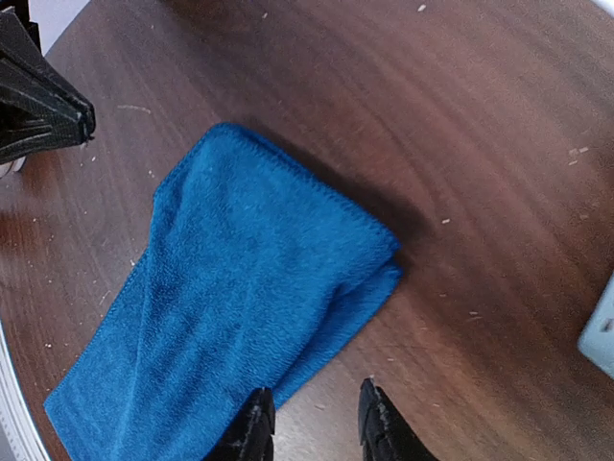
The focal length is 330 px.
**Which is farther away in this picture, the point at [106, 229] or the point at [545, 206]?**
point at [106, 229]

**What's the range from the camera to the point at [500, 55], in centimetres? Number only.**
16.5

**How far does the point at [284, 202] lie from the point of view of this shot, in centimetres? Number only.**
17.4

